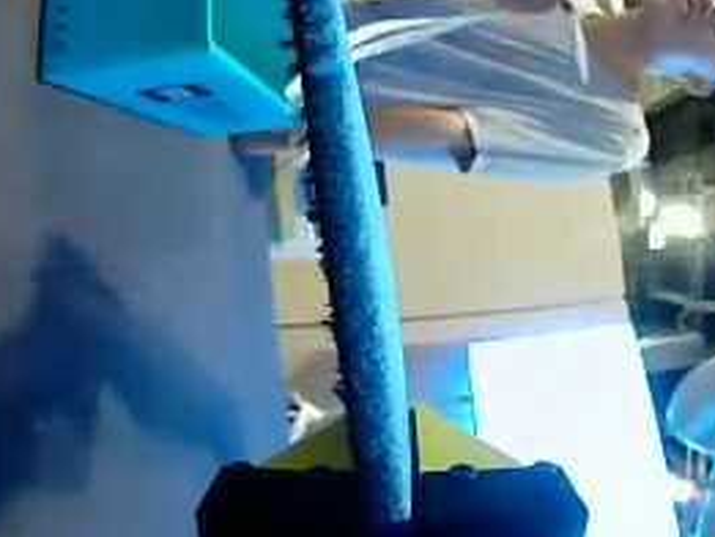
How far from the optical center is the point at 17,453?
32.3 centimetres

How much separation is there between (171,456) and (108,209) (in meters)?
0.26

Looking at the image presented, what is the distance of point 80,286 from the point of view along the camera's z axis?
42.7cm

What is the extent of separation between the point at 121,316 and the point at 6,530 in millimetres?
234

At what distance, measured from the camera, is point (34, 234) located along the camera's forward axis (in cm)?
36.4

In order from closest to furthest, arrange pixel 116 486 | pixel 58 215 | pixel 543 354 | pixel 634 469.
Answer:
pixel 58 215
pixel 116 486
pixel 634 469
pixel 543 354

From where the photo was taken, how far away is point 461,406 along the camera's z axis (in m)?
2.18

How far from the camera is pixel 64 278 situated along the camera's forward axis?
1.319ft

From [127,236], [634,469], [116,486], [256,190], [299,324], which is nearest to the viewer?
[116,486]

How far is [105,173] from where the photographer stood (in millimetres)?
470

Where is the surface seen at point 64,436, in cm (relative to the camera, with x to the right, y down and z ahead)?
(-21.8, 13.2, 38.2)

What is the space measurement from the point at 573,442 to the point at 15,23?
196.0 centimetres

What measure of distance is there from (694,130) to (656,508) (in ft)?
14.46

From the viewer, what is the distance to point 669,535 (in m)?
1.58

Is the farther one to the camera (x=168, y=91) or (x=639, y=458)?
(x=639, y=458)

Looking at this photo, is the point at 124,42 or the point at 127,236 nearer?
the point at 124,42

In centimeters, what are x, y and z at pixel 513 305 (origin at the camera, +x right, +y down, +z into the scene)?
(64.1, 16.2, 233.9)

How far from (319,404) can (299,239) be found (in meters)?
0.82

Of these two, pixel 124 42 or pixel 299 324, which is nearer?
pixel 124 42

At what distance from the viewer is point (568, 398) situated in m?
1.94

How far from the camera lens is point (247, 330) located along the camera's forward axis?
87.7 centimetres

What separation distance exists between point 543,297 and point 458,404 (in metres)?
0.57

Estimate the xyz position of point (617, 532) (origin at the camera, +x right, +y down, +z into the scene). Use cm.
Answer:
(82.4, 90.0, 163.1)
